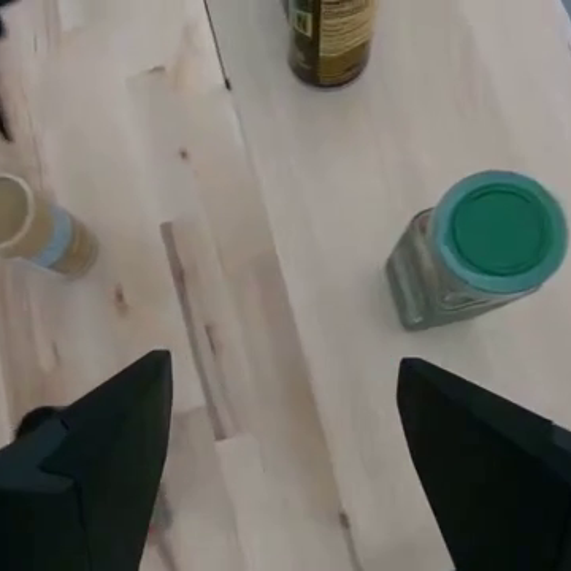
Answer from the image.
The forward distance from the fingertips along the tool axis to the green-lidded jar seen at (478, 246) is eight centimetres.
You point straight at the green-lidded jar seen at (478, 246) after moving seven centimetres to the right and one centimetre up.
